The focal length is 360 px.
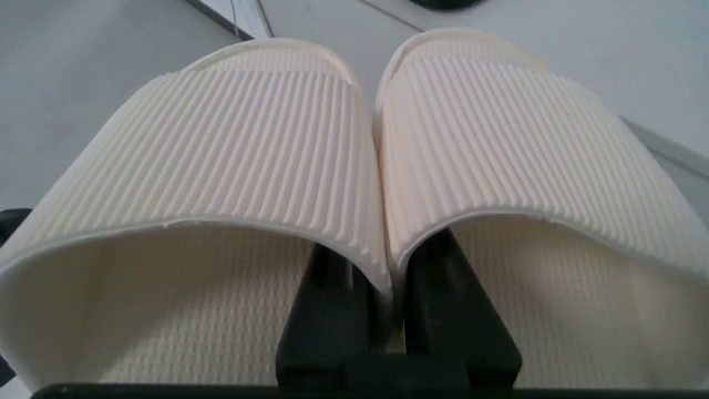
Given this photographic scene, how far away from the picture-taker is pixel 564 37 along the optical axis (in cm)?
32.3

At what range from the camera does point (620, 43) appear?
0.305 m

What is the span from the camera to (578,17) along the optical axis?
32.3 cm

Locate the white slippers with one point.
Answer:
(255,144)

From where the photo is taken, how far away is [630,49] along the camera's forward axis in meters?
0.302

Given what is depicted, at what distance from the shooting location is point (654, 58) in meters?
0.296

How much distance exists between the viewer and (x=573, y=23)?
1.063 ft
